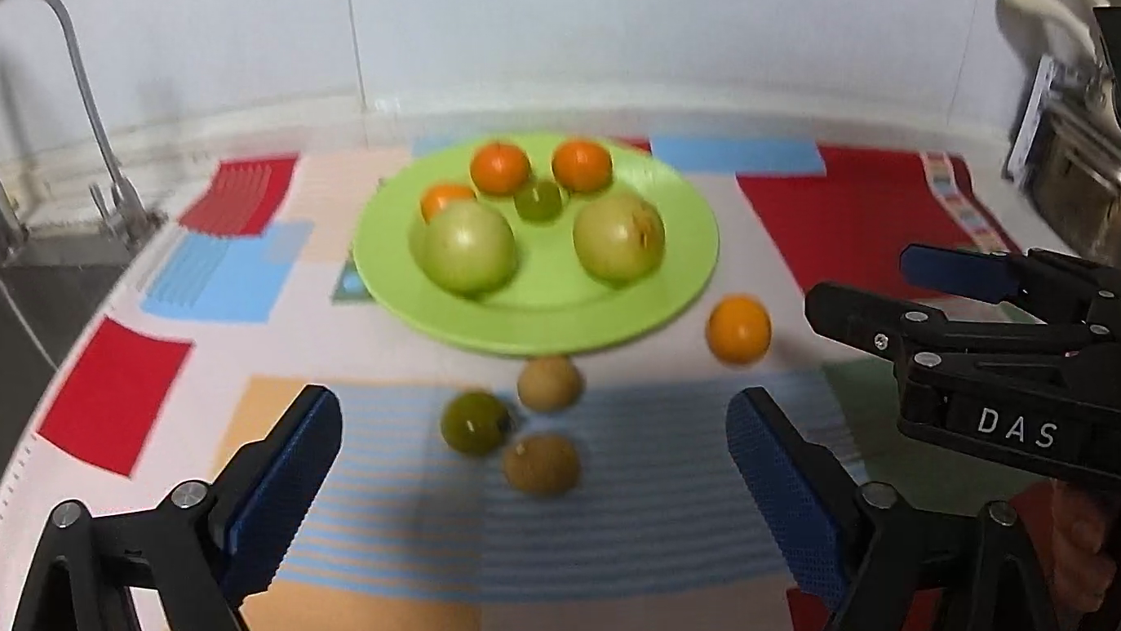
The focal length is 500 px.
How much is the width of the dark green fruit at (473, 420) in millimeters?
Answer:
about 27mm
For this image, determine the depth of the green plate. [millimeters]
Answer:
about 260mm
Report the depth value at the dark green fruit at (473, 420). [millimeters]
Answer:
about 188mm
Where along the depth axis is the orange at (741, 322), counting from the camera in millimeters?
Answer:
about 221mm
